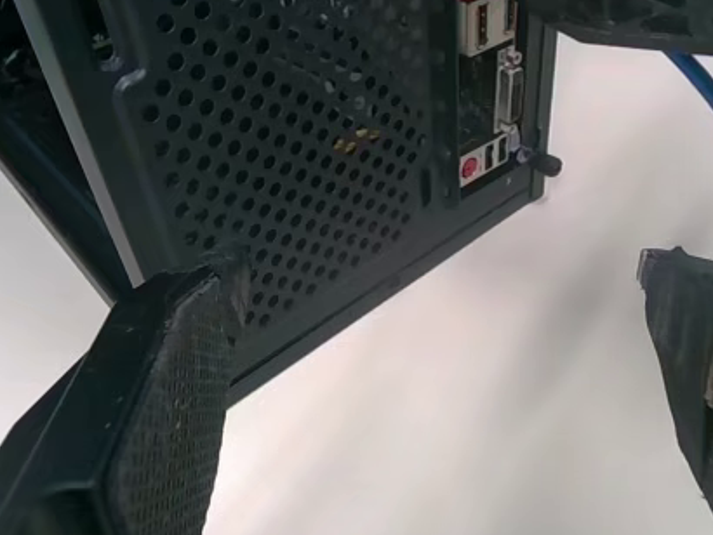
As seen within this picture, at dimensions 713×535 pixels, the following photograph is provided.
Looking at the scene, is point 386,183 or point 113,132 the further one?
point 386,183

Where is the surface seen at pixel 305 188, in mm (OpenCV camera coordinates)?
(-16, -26, 223)

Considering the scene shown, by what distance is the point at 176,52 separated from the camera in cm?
17.1

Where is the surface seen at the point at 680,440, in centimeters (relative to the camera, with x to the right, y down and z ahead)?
(4.3, 2.3, 9.0)

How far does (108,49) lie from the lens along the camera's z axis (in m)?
0.161

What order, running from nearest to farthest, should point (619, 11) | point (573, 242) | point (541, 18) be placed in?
point (619, 11)
point (541, 18)
point (573, 242)

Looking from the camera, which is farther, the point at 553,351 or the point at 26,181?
the point at 26,181

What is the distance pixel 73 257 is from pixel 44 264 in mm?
19

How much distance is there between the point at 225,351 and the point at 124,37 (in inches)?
3.96

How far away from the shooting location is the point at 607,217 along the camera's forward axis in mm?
305

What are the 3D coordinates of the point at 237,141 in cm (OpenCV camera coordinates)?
(-3.4, -3.7, 20.0)

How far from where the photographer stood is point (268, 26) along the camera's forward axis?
0.187m

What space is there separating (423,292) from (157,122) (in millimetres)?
140

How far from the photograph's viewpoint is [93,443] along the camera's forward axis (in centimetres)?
6.3

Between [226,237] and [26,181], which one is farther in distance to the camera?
[26,181]

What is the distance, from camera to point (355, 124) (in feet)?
0.730

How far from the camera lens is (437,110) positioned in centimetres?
24.6

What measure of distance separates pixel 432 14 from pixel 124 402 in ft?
0.614

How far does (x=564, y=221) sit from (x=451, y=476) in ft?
0.446

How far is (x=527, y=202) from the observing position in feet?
1.030

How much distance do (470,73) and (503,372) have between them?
111 millimetres

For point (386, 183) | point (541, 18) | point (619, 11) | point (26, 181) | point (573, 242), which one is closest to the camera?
point (619, 11)

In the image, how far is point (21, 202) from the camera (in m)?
0.355
